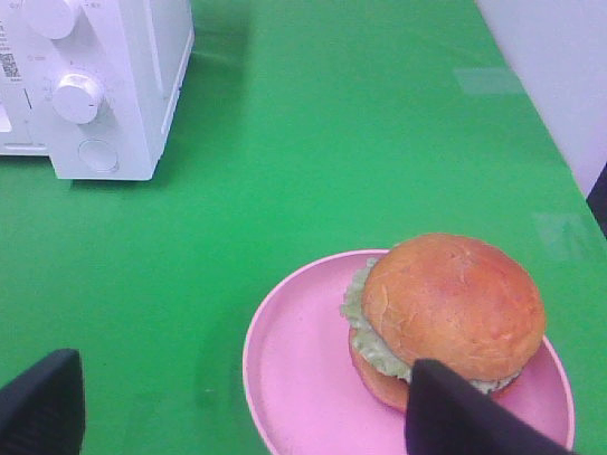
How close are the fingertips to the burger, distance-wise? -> Around 0.236 m, I'd say.
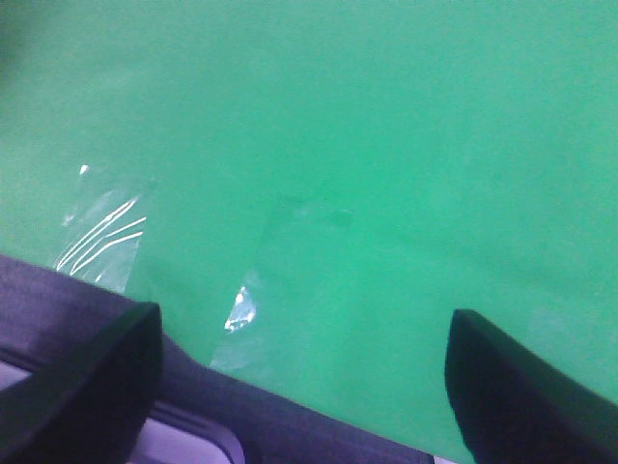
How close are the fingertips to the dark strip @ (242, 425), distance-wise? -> Around 0.238 m, I'd say.
